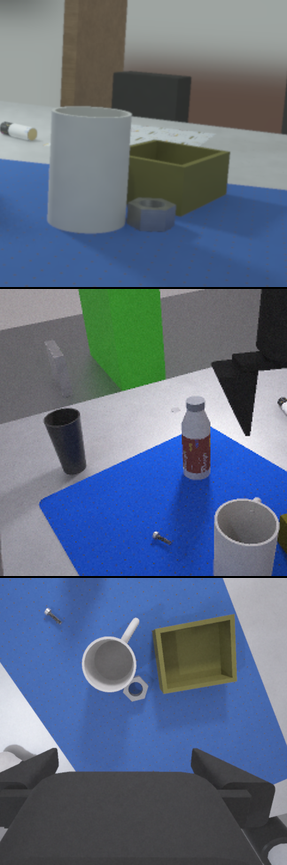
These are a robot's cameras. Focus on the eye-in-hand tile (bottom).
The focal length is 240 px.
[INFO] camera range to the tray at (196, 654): 40.9 centimeters
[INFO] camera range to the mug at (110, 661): 40.3 centimeters
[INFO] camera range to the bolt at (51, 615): 37.2 centimeters
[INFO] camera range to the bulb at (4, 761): 41.1 centimeters
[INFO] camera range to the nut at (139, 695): 41.0 centimeters
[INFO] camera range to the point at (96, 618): 38.5 centimeters
